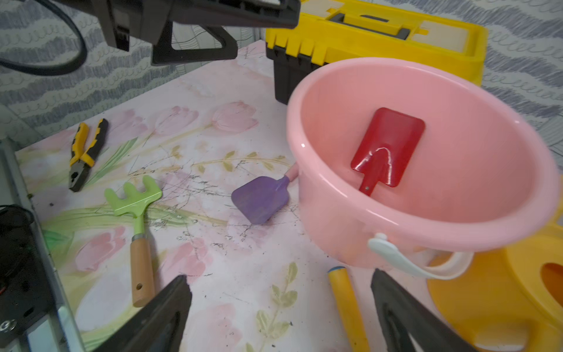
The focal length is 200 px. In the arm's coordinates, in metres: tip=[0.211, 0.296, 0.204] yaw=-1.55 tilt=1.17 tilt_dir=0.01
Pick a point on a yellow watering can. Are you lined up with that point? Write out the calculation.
Yellow watering can: pixel (501, 304)
Where the gripper would land if lowered vertically: (275, 325)
Gap right in the picture ≈ 0.205 m
Gap up in the picture ≈ 0.010 m
Picture right, in the arm's axes = (cos(yaw), sin(yaw)) = (cos(-1.55), sin(-1.55)) = (0.021, -1.000)
Picture up, in the arm's axes = (-sin(yaw), cos(yaw)) = (1.000, 0.021)
Move = gap right × picture right + gap up × picture up = 0.205 × (0.021, -1.000) + 0.010 × (1.000, 0.021) = (0.014, -0.205) m
Target = tip + move = (0.211, 0.296) + (0.014, -0.205) = (0.225, 0.091) m
Length of the move = √(0.014² + (-0.205)²) = 0.205 m
Lined up (within 0.02 m)? 0.205 ≥ 0.02, so no
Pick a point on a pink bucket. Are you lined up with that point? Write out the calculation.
Pink bucket: pixel (474, 197)
Where the gripper would land if lowered vertically: (275, 325)
Gap right in the picture ≈ 0.193 m
Gap up in the picture ≈ 0.087 m
Picture right, in the arm's axes = (cos(yaw), sin(yaw)) = (cos(-1.55), sin(-1.55)) = (0.021, -1.000)
Picture up, in the arm's axes = (-sin(yaw), cos(yaw)) = (1.000, 0.021)
Move = gap right × picture right + gap up × picture up = 0.193 × (0.021, -1.000) + 0.087 × (1.000, 0.021) = (0.091, -0.191) m
Target = tip + move = (0.211, 0.296) + (0.091, -0.191) = (0.302, 0.105) m
Length of the move = √(0.091² + (-0.191)²) = 0.212 m
Lined up (within 0.02 m)? 0.212 ≥ 0.02, so no
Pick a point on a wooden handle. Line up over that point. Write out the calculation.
Wooden handle: pixel (141, 263)
Where the gripper would land if lowered vertically: (275, 325)
Gap right in the picture ≈ -0.178 m
Gap up in the picture ≈ 0.059 m
Picture right, in the arm's axes = (cos(yaw), sin(yaw)) = (cos(-1.55), sin(-1.55)) = (0.021, -1.000)
Picture up, in the arm's axes = (-sin(yaw), cos(yaw)) = (1.000, 0.021)
Move = gap right × picture right + gap up × picture up = -0.178 × (0.021, -1.000) + 0.059 × (1.000, 0.021) = (0.055, 0.179) m
Target = tip + move = (0.211, 0.296) + (0.055, 0.179) = (0.266, 0.475) m
Length of the move = √(0.055² + 0.179²) = 0.187 m
Already lined up (within 0.02 m)? 0.187 ≥ 0.02, so no
